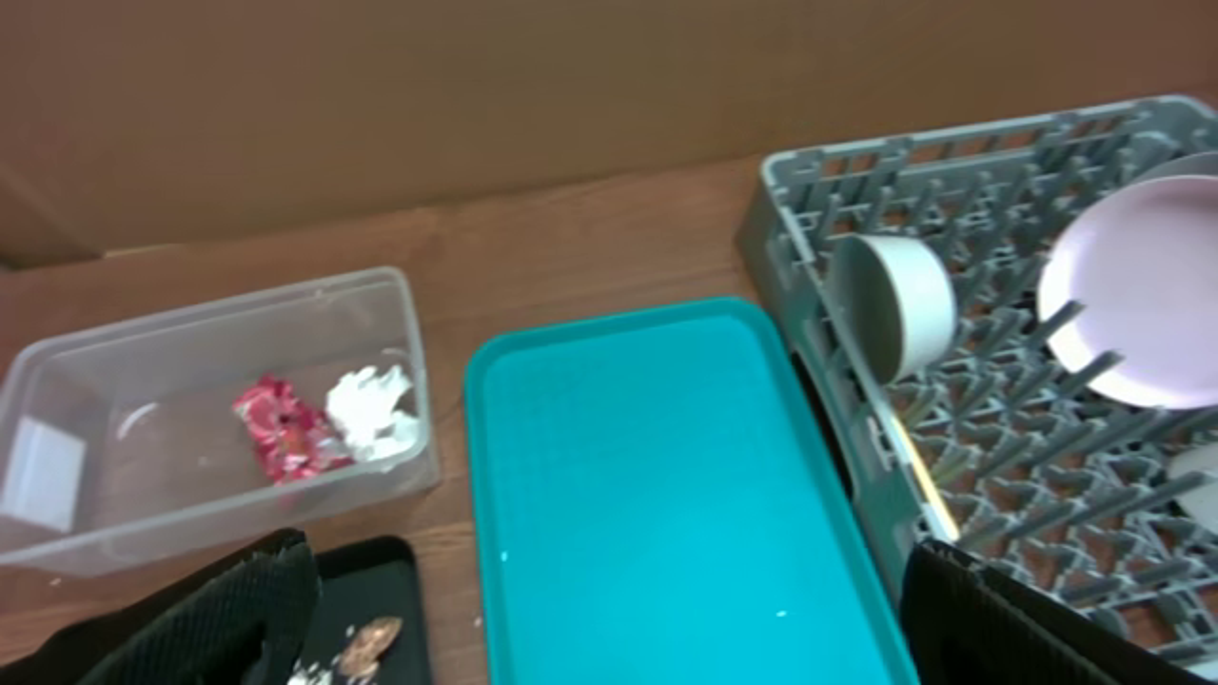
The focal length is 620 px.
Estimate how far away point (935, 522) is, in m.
0.419
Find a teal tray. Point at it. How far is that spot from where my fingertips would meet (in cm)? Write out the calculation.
Where the fingertips would meet: pixel (604, 563), depth ≈ 9.5 cm
Teal tray: pixel (678, 571), depth ≈ 49.5 cm
Ahead = object depth − fingertip depth = 49.5 − 9.5 = 40.0 cm
Right of the fingertips ≈ 5.5 cm
Down from the fingertips ≈ 14.8 cm
Straight-line distance = √(ahead² + right² + down²) = √(40.0² + 5.5² + 14.8²) = 43.0 cm
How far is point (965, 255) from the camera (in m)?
0.654
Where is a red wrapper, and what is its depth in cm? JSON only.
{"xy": [297, 444], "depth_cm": 51.5}
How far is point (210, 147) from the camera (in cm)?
61.9
